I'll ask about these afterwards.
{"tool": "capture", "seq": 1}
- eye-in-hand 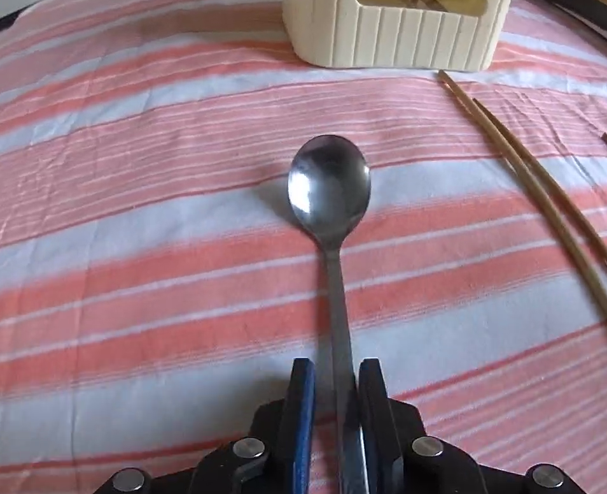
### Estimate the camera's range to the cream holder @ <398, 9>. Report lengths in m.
Around 0.219 m.

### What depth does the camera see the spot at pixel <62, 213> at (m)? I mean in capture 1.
Somewhere near 0.168 m.

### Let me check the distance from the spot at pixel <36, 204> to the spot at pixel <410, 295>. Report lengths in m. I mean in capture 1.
I get 0.188 m.

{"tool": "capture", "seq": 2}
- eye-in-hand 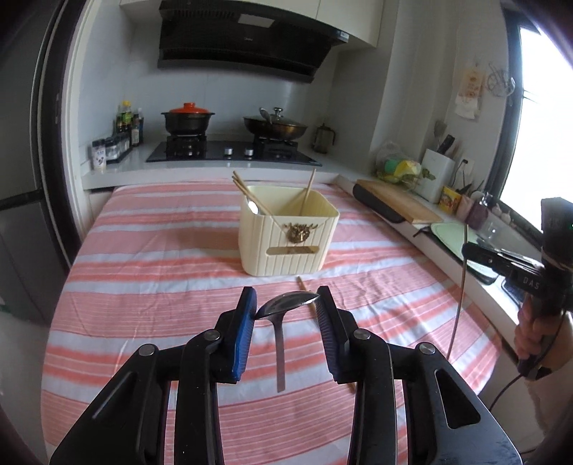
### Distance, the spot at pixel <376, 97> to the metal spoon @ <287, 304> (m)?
Around 1.170 m, point to point.

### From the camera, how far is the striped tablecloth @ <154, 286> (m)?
Looks like 0.315 m.

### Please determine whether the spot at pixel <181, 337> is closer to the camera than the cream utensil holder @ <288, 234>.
yes

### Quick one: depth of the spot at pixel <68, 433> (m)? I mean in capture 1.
It's 0.108 m away.

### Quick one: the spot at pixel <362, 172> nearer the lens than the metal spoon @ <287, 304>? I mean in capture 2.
no

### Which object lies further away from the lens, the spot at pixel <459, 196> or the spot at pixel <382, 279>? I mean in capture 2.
The spot at pixel <459, 196> lies farther out.

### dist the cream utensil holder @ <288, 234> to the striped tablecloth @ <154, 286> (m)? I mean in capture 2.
They're about 0.242 m apart.

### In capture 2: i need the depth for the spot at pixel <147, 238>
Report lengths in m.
About 0.407 m from the camera.

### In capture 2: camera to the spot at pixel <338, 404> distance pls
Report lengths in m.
It's roughly 0.212 m from the lens.

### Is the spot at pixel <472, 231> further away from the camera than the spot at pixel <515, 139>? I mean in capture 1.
no

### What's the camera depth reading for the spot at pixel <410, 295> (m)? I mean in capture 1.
Approximately 0.145 m.

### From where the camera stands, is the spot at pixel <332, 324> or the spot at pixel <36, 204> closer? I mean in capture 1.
I'd say the spot at pixel <332, 324>.

